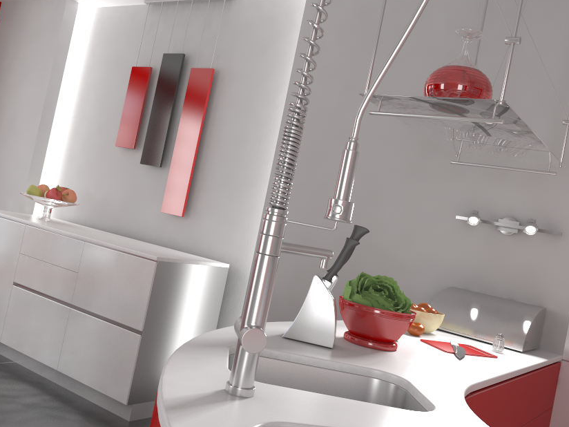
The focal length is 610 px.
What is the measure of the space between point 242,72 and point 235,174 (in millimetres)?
676

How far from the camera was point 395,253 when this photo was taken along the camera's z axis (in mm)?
2986

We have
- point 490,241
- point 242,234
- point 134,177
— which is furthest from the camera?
point 134,177

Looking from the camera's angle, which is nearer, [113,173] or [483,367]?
[483,367]

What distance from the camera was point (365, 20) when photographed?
325 cm

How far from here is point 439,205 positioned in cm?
289

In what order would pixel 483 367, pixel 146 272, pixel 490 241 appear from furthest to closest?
pixel 146 272
pixel 490 241
pixel 483 367

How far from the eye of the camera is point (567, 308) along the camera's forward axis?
253 centimetres

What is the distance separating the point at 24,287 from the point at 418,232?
2.48 metres

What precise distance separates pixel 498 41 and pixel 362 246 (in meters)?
1.16

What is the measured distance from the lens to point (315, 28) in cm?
103

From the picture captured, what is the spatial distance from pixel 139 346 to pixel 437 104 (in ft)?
6.87

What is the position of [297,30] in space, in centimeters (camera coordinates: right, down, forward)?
(8, -113, 376)

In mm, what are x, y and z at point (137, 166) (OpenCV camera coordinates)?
(-1062, -341, 4404)

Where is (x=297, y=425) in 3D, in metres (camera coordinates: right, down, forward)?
(0.02, 0.32, 0.92)

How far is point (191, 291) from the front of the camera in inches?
137

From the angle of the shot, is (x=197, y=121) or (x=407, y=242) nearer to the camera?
(x=407, y=242)

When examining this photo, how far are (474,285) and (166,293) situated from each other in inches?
62.9

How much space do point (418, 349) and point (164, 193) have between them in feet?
8.86

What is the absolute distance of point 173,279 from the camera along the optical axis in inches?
132

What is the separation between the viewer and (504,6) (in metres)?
2.85

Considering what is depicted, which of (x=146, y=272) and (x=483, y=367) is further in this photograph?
(x=146, y=272)

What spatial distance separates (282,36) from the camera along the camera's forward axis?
382 centimetres
